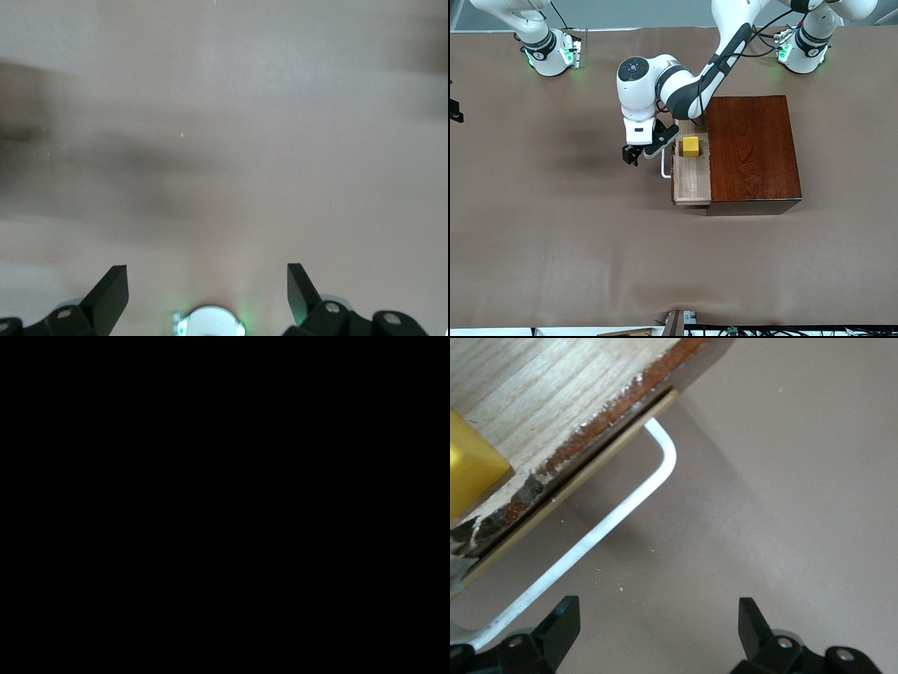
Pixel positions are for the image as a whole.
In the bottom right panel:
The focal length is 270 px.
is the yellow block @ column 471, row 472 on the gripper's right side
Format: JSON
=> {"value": false}
